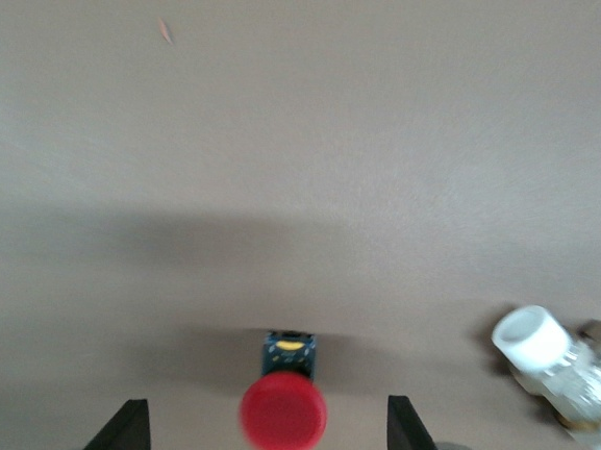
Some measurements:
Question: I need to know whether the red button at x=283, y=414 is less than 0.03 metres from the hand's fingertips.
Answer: Yes

